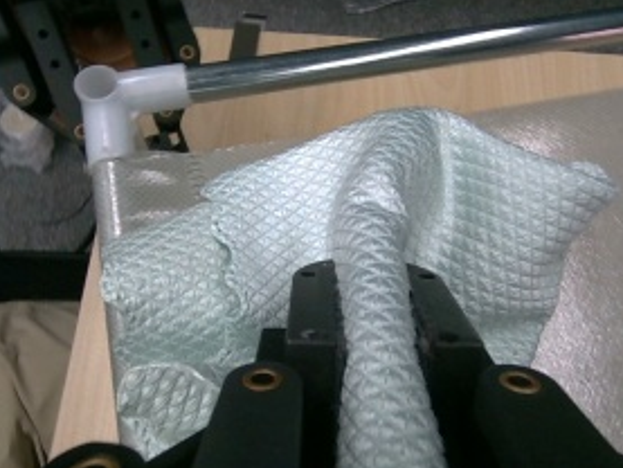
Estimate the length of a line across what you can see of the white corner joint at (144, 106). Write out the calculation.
True span ≈ 3.4 cm
Edge pixels: (84, 117), (190, 98)
Apparent span = √((190 − 84)² + (117 − 98)²) = 108 px
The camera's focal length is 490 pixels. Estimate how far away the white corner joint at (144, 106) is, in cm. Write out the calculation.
Distance = focal length × true span ÷ apparent span = 490 × 3.4 ÷ 108 = 15.4 cm
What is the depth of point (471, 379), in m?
0.075
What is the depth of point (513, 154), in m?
0.155
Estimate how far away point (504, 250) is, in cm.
13.9
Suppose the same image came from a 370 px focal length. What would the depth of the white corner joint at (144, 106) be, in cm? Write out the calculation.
Distance = focal length × true span ÷ apparent span = 370 × 3.4 ÷ 108 = 11.6 cm
